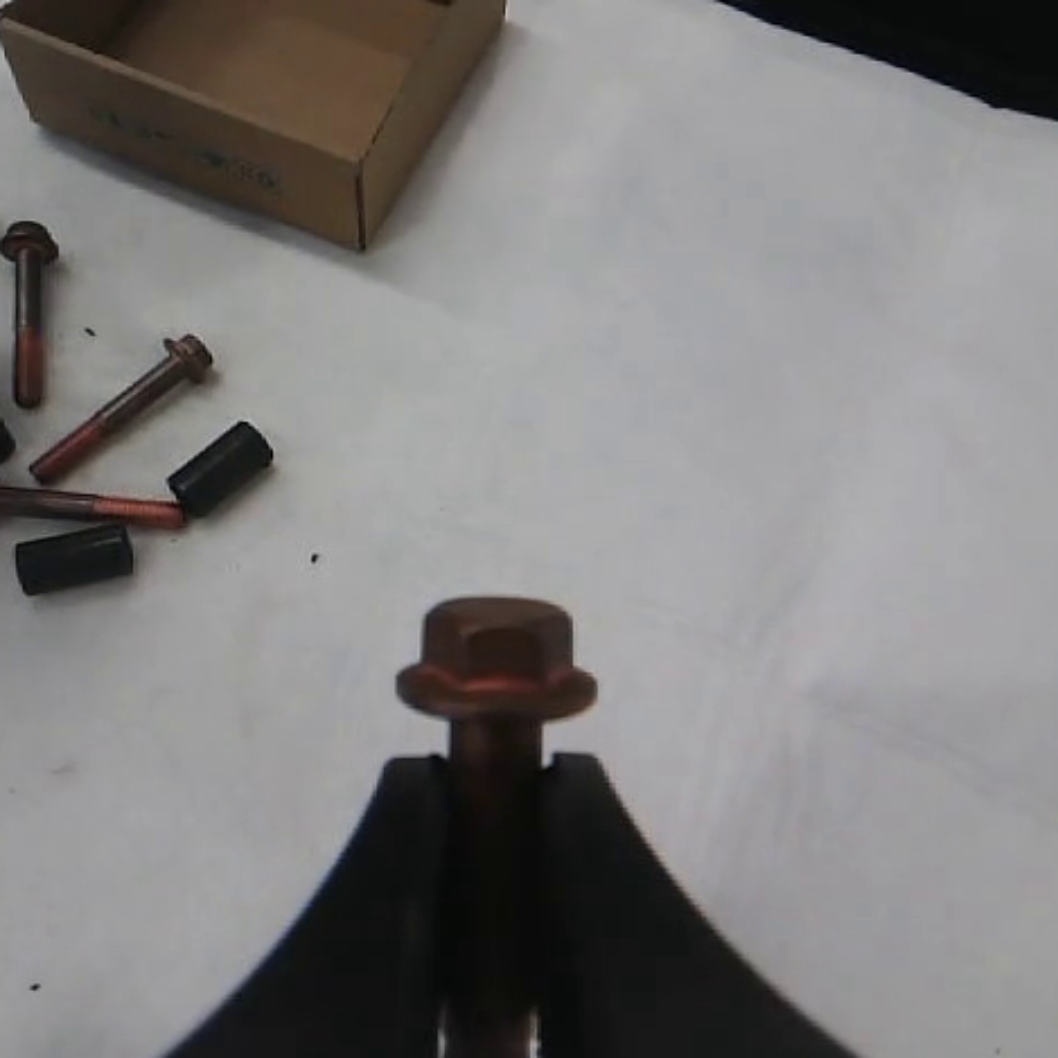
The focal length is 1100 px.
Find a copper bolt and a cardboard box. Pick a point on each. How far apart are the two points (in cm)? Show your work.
Copper bolt: at (188, 359), depth: about 39.4 cm
Cardboard box: at (307, 145), depth: about 39.2 cm
Gap across the image: about 8.7 cm
Depth gap = 39.4 - 39.2 = 0.2 cm
Total distance = sqrt(gap across the image^2 + depth gap^2) = sqrt(8.7^2 + 0.2^2) = 8.7 cm
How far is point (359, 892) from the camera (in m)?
0.08
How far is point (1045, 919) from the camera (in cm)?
34.8
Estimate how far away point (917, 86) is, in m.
0.49
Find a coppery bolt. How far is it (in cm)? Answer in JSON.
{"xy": [28, 242], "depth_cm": 41.0}
